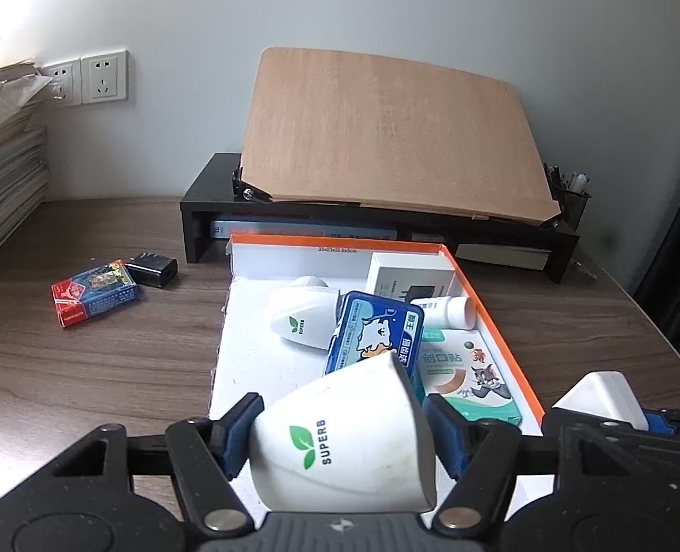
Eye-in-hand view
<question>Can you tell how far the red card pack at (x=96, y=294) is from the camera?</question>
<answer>The distance between the camera and the red card pack at (x=96, y=294) comes out to 341 millimetres.</answer>
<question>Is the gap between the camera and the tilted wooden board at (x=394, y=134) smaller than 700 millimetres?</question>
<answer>yep</answer>
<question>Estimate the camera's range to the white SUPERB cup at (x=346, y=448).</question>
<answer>The camera depth at the white SUPERB cup at (x=346, y=448) is 100 millimetres.</answer>
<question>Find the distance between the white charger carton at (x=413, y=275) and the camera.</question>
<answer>Along the camera's viewing axis, the white charger carton at (x=413, y=275) is 360 millimetres out.</answer>
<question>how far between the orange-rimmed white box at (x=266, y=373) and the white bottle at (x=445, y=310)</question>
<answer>The orange-rimmed white box at (x=266, y=373) and the white bottle at (x=445, y=310) are 160 millimetres apart.</answer>
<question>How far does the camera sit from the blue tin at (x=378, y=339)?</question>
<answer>Measured from the camera, the blue tin at (x=378, y=339) is 269 millimetres away.</answer>
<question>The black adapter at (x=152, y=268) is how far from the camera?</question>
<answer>The distance between the camera and the black adapter at (x=152, y=268) comes out to 384 millimetres.</answer>
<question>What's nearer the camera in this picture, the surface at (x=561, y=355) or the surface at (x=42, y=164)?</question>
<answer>Comparing how far the surface at (x=561, y=355) and the surface at (x=42, y=164) are from the camera, the nearer is the surface at (x=561, y=355).</answer>
